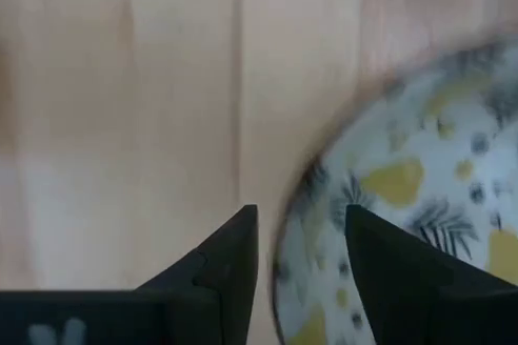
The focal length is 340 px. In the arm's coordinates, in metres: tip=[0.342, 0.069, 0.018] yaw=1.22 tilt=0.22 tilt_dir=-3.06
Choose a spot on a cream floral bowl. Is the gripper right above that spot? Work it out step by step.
Cream floral bowl: at (469, 156)
Where the gripper would land: (302, 195)
Offset right in the picture ≈ 0.058 m
Offset up in the picture ≈ 0.017 m
Picture right, in the arm's axes = (cos(yaw), sin(yaw)) = (cos(1.22), sin(1.22)) = (0.344, 0.939)
Picture up, in the arm's axes = (-sin(yaw), cos(yaw)) = (-0.939, 0.344)
Move = offset right × picture right + offset up × picture up = 0.058 × (0.344, 0.939) + 0.017 × (-0.939, 0.344) = (0.004, 0.060) m
Goal = tip + move = (0.342, 0.069) + (0.004, 0.060) = (0.346, 0.129) m
Length of the move = √(0.004² + 0.060²) = 0.060 m
Lined up (within 0.02 m)? 0.060 ≥ 0.02, so no
